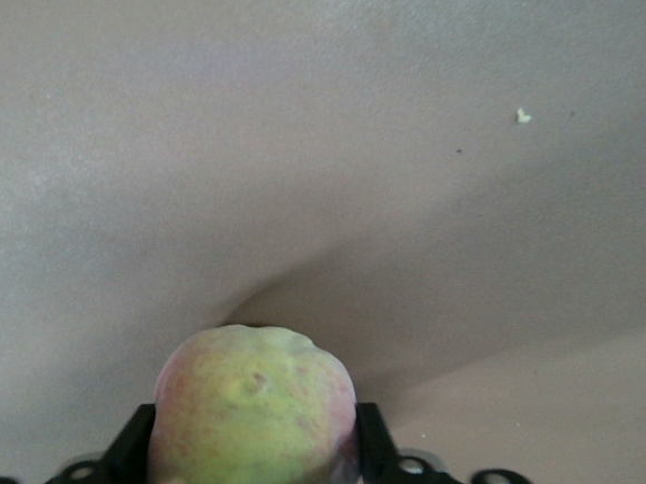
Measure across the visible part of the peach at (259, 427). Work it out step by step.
Physical size ≈ 6.2 cm
Edges: (153, 427), (355, 427)
Apparent size = 355 - 153 = 202 px
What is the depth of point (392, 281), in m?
0.169
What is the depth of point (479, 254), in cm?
16.4
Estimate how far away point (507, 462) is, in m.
0.195
